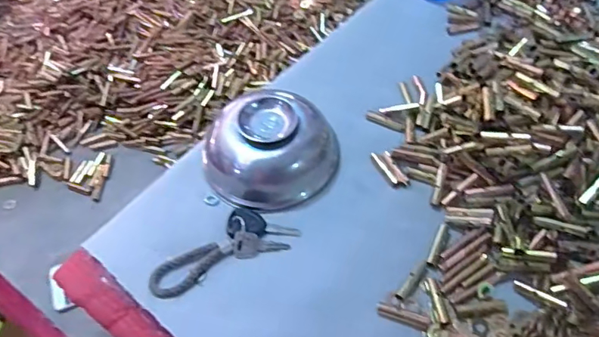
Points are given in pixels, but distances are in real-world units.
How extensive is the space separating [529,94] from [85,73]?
0.715 meters

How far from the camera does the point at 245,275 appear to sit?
17.25 inches

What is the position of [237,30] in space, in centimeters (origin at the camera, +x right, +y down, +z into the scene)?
(-11.4, -25.5, 90.9)

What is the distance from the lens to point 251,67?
827 mm

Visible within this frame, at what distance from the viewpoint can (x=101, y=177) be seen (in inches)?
30.86

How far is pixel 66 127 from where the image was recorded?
83.8cm

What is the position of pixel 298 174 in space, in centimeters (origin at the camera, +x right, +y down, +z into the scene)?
(-0.1, 0.6, 49.0)

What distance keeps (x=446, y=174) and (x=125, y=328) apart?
0.331 metres

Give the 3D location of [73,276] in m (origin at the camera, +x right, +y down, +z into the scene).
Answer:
(-0.208, 0.099, 0.452)

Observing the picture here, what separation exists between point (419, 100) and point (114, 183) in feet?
1.629

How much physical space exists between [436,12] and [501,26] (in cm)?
8.6

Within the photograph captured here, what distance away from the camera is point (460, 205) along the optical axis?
463 mm

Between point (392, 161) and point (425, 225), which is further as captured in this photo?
point (392, 161)

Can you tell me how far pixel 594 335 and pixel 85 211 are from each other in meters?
0.680

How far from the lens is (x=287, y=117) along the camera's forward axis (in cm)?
47.7

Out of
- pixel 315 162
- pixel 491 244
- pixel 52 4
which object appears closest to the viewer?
pixel 491 244

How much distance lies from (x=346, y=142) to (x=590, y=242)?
9.70 inches

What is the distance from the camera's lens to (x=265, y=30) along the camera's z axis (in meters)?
0.910

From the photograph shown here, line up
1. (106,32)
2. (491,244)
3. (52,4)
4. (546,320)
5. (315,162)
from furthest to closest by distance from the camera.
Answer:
1. (52,4)
2. (106,32)
3. (315,162)
4. (491,244)
5. (546,320)

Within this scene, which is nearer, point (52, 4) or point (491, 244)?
point (491, 244)

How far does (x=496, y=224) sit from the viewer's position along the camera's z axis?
0.441 meters

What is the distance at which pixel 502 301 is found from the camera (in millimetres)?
414

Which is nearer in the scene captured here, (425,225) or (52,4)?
(425,225)
